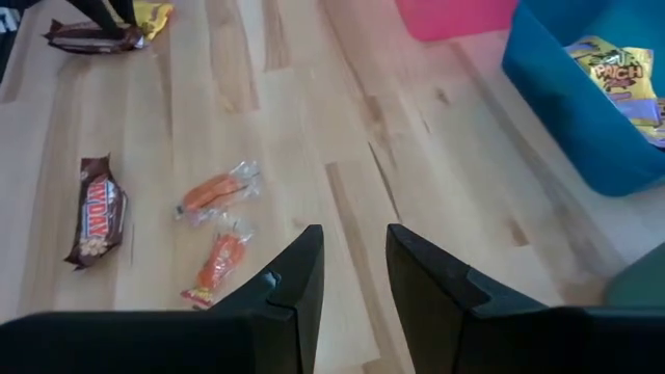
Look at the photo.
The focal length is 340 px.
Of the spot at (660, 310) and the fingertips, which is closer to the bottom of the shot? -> The spot at (660, 310) is nearer the bottom of the shot than the fingertips.
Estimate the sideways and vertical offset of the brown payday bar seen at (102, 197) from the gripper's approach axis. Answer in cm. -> Shift 19.0 cm to the left and 4.7 cm down.
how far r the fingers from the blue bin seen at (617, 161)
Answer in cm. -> 23.0 cm in a straight line.
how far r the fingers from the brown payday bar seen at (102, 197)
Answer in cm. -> 24.6 cm in a straight line.
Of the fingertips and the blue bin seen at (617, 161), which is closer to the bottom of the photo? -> The fingertips are closer to the bottom edge than the blue bin seen at (617, 161).
